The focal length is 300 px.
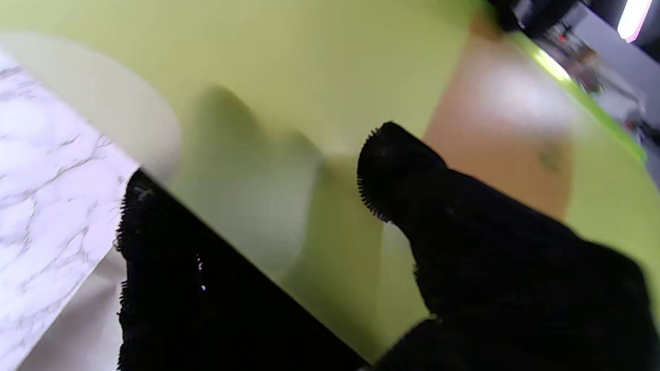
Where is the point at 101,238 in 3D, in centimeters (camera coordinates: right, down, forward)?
(-29.6, 6.9, 36.9)

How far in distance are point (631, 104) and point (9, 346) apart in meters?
1.694

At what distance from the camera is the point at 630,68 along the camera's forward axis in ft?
6.477

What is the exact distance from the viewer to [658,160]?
6.044 ft

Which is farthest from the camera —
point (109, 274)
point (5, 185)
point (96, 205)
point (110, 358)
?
point (109, 274)

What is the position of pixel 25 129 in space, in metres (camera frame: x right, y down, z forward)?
(-0.206, -0.038, 0.190)

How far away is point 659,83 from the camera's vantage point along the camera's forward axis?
2017 mm

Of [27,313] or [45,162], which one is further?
[27,313]

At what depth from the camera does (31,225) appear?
0.801 ft

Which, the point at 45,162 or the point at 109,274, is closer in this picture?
the point at 45,162

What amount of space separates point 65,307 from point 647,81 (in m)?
3.041

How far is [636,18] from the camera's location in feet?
7.016

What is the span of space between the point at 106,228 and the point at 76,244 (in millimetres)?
45

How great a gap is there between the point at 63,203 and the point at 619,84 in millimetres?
1566

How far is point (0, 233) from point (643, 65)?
302.4cm

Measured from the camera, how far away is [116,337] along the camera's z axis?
454 mm

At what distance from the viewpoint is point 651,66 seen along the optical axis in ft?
6.628

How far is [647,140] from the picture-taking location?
6.000 ft

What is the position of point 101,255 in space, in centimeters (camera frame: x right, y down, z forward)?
(-31.8, 9.8, 39.7)

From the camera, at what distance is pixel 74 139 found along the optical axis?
235mm

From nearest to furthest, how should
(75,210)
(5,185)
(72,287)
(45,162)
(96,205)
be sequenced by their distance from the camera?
(5,185) → (45,162) → (75,210) → (96,205) → (72,287)

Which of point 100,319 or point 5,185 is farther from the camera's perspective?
point 100,319

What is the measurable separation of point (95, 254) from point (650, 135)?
2.655 m
